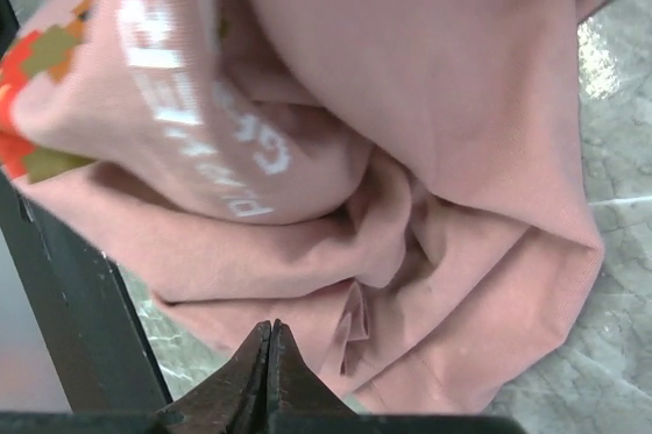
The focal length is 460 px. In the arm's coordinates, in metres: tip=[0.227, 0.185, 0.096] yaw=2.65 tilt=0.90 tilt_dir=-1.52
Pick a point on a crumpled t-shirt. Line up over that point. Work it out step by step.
Crumpled t-shirt: at (467, 141)
Where the gripper would land: (314, 317)
Error right in the image ≈ 0.045 m
Error up in the image ≈ 0.065 m
Image right, in the arm's axes = (cos(yaw), sin(yaw)) = (cos(2.65), sin(2.65)) = (-0.882, 0.472)
Image up, in the arm's axes = (-sin(yaw), cos(yaw)) = (-0.472, -0.882)
Move = error right * image right + error up * image up = 0.045 * (-0.882, 0.472) + 0.065 * (-0.472, -0.882) = (-0.070, -0.036) m
Target = tip + move = (0.227, 0.185) + (-0.070, -0.036) = (0.157, 0.149) m
Length of the move = sqrt((-0.070)^2 + (-0.036)^2) = 0.079 m
Lined up to begin with (within 0.02 m)? 0.079 >= 0.02, so no
